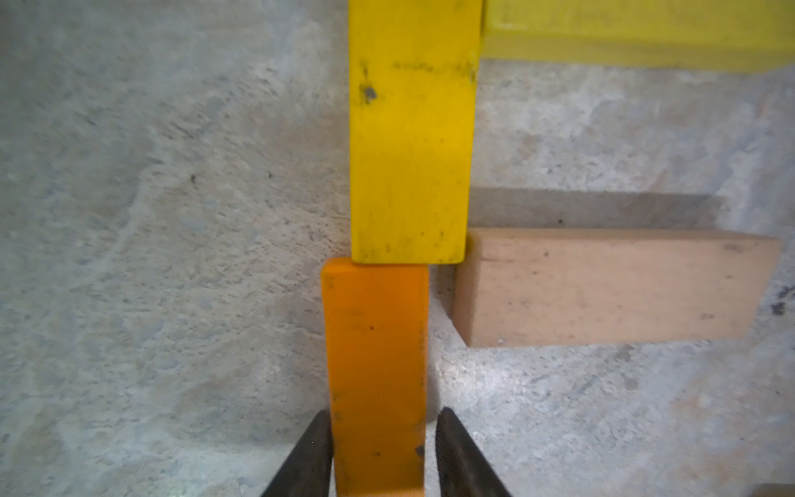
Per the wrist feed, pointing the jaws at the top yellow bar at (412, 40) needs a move up.
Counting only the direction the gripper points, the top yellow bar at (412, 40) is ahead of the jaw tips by 0.3 in.
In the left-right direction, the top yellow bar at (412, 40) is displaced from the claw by 0.2 in right.
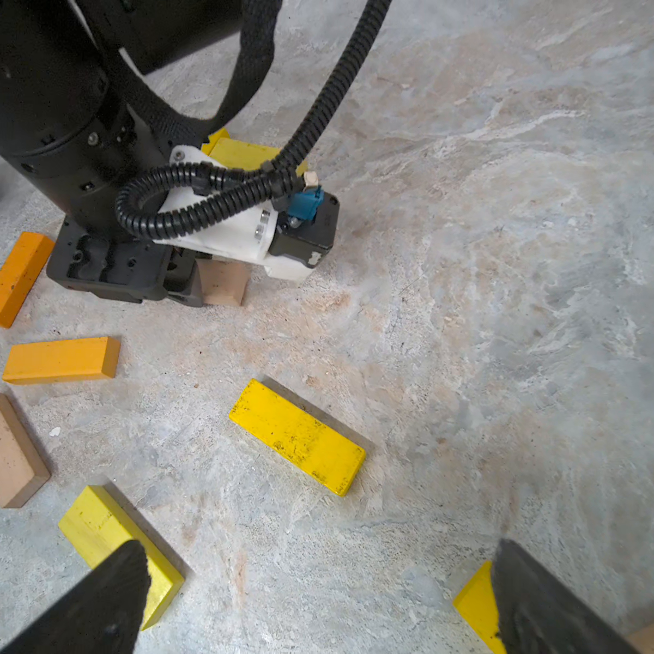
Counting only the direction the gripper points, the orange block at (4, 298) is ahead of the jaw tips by 9.9 in.
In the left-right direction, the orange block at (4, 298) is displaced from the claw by 11.1 in left.
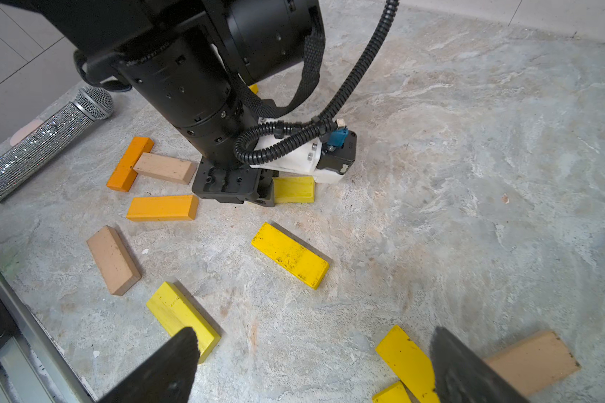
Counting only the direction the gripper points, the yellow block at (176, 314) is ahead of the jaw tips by 4.8 in.
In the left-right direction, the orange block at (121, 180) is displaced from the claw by 11.2 in left.
